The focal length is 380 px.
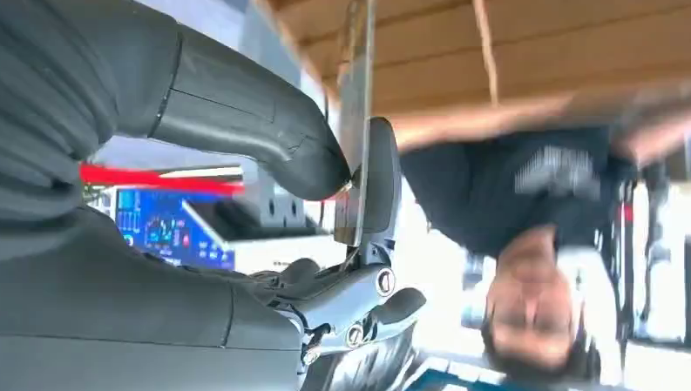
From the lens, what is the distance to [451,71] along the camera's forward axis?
0.734ft

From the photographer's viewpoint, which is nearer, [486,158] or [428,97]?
[428,97]

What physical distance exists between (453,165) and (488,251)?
21.1cm

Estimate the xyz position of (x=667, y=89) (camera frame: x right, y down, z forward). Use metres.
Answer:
(0.166, -0.055, 0.194)

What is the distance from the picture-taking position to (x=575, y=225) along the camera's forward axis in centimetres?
76.0

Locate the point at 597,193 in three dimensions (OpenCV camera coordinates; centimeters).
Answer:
(50.5, -0.3, 75.3)

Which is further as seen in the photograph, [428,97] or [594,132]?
[594,132]

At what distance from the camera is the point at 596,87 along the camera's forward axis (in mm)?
203

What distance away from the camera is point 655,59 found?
0.183 m

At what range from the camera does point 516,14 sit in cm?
18.3

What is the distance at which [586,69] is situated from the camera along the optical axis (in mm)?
198

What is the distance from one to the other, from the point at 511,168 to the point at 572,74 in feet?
1.952

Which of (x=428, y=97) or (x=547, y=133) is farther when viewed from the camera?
(x=547, y=133)

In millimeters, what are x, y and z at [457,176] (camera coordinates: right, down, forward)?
(224, -38, 755)

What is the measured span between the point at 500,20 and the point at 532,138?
0.649 meters

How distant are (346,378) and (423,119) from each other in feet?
9.618

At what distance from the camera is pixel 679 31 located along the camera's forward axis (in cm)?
17.0

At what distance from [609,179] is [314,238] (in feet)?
3.179

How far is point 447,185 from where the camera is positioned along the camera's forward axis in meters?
0.755

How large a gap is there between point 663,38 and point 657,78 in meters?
0.023

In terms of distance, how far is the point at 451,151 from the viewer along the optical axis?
29.44 inches
